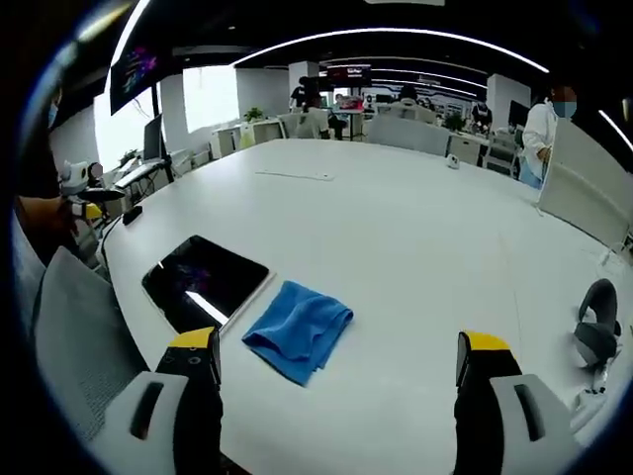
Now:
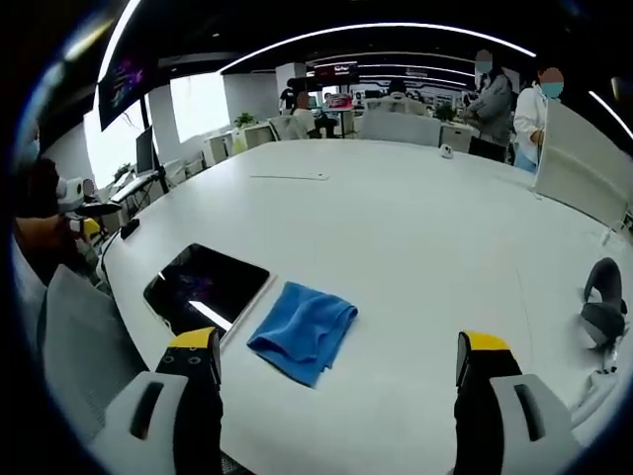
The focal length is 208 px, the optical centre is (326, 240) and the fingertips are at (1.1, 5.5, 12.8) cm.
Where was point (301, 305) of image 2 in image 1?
[298, 305]
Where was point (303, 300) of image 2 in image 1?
[300, 300]
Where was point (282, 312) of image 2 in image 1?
[279, 310]
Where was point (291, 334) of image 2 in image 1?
[286, 333]
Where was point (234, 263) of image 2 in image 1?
[234, 258]
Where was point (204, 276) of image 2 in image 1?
[202, 267]
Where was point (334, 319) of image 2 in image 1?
[330, 320]
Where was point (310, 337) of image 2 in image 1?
[305, 337]
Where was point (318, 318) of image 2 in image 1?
[315, 318]
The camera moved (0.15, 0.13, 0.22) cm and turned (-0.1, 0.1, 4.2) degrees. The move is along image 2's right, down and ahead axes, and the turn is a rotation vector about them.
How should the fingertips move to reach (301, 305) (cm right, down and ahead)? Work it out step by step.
Same point in image 1: (298, 305)
Lens distortion: small
Corrected for the turn = (298, 305) rotated by (0.1, -0.1, -4.2) degrees = (302, 307)
Shift in y = 307 − 305 = 2 px, too small to triangulate
Depth ≈ 22.4 cm
Right of the camera ≈ -2.7 cm
Down from the camera ≈ 7.3 cm
Offset = (right, down, depth) − fingertips = (-2.7, 7.3, 22.4) − (1.1, 5.5, 12.8) = (-3.8, 1.8, 9.6) cm
Would closing now pinch that exact spot? no
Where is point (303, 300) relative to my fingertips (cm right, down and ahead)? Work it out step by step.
Same point in image 1: (300, 300)
Lens distortion: small
Corrected for the turn = (300, 300) rotated by (0.1, -0.1, -4.2) degrees = (304, 301)
Shift in x = 304 − 303 = 1 px, too small to triangulate
Depth ≈ 23.6 cm
Right of the camera ≈ -2.7 cm
Down from the camera ≈ 7.0 cm
Offset = (right, down, depth) − fingertips = (-2.7, 7.0, 23.6) − (1.1, 5.5, 12.8) = (-3.8, 1.5, 10.8) cm
Would closing now pinch that exact spot? no
